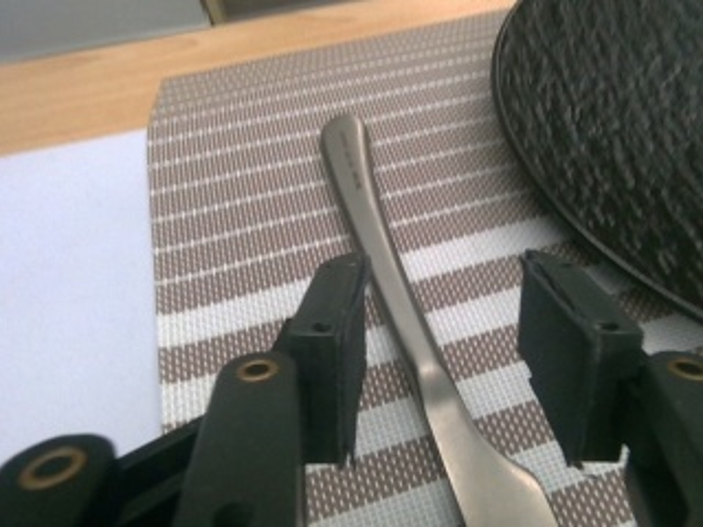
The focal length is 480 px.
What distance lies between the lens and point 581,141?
15.1 centimetres

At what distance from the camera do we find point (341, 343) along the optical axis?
0.239ft

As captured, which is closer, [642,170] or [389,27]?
[642,170]

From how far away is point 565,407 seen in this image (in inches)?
3.05

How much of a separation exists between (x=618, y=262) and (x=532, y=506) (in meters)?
0.065

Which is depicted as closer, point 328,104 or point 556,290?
point 556,290

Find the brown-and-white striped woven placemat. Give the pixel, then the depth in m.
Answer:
(227,220), 0.167 m

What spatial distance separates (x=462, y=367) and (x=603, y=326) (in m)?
0.067

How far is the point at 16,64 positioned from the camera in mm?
261

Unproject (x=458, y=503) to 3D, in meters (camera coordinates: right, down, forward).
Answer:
(0.026, 0.059, 0.114)

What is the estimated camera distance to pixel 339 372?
7.2 cm

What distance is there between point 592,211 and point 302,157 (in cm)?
10.3

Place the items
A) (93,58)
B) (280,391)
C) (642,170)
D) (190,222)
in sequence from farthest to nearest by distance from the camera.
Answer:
(93,58) > (190,222) > (642,170) > (280,391)

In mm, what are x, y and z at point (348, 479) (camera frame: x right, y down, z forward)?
(-1, 54, 120)

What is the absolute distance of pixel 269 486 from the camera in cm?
4.9

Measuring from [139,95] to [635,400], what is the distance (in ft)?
0.784

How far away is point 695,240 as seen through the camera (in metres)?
0.129

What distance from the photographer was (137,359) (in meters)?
0.144

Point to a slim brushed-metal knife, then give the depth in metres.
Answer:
(403, 319), 0.139 metres
